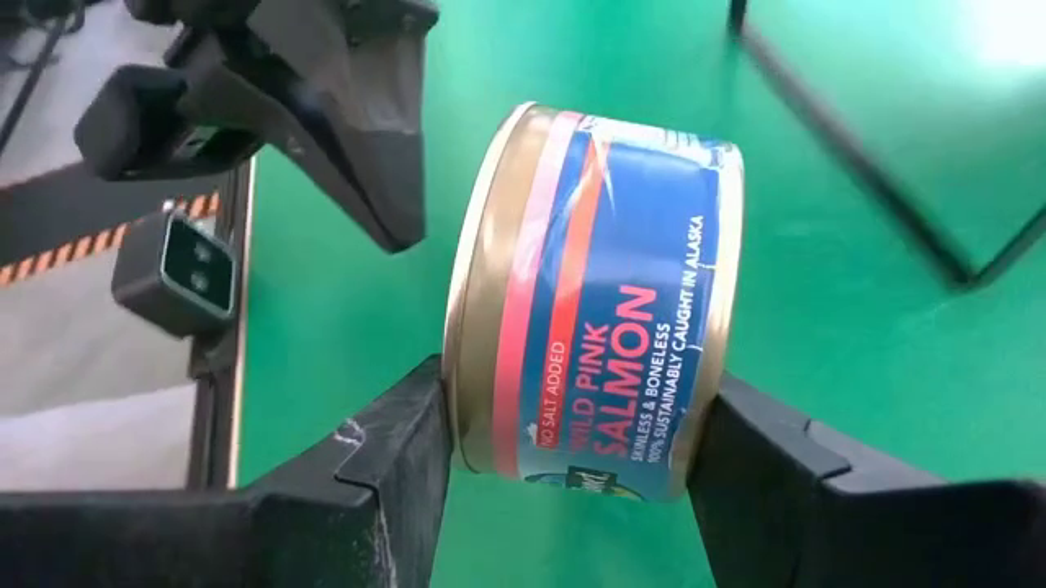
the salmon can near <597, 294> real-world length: 6.9 centimetres
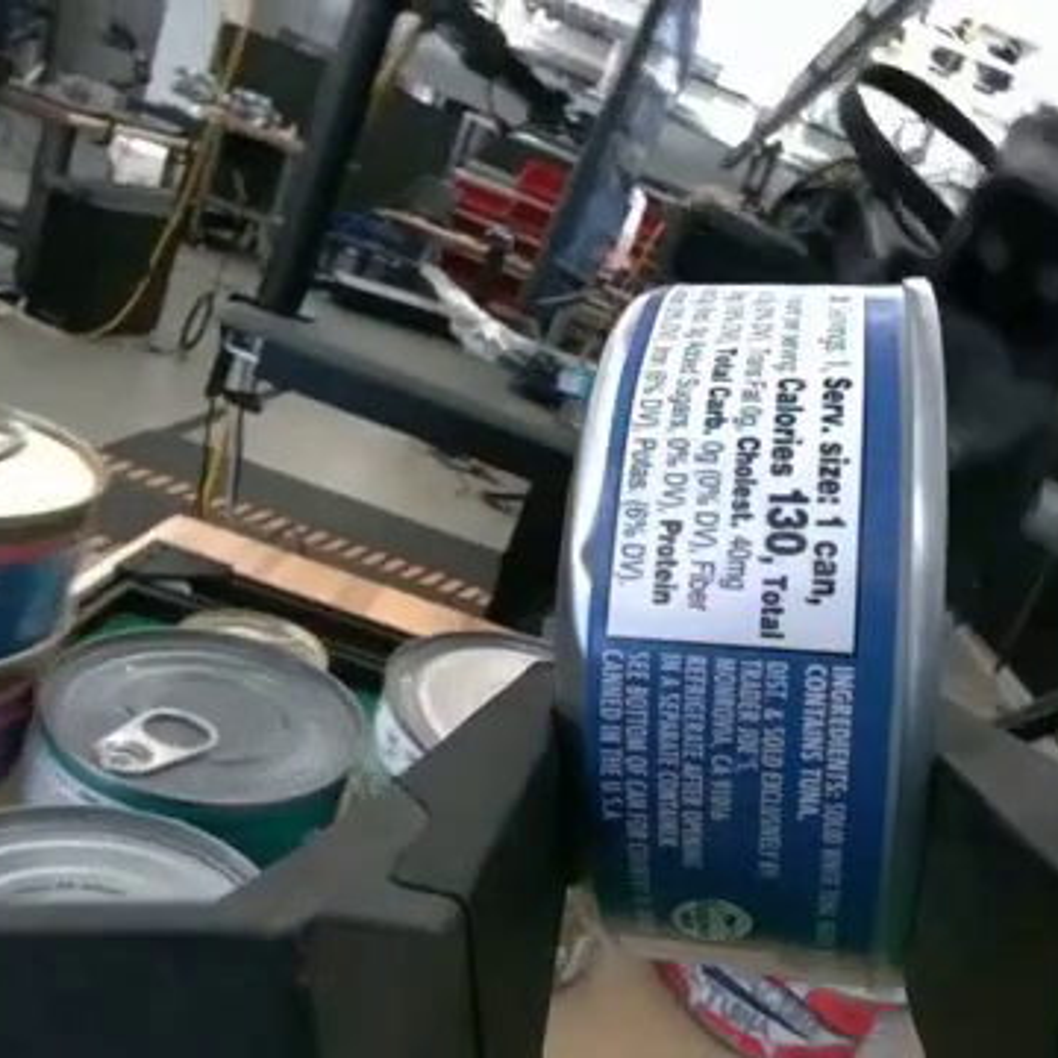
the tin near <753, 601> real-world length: 6.6 centimetres
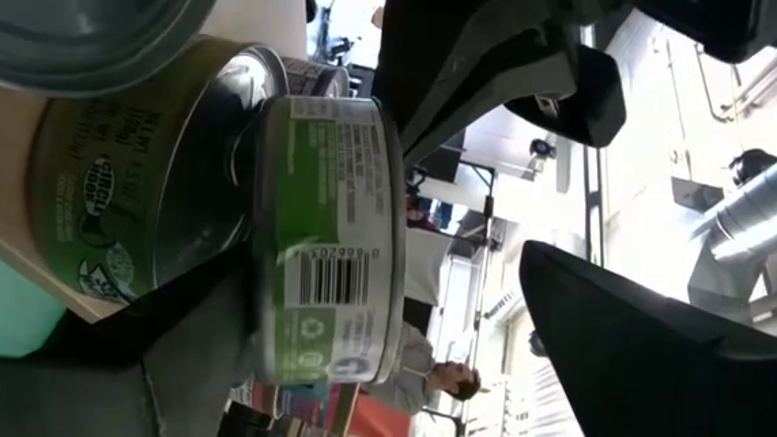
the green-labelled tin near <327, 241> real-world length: 6.8 centimetres
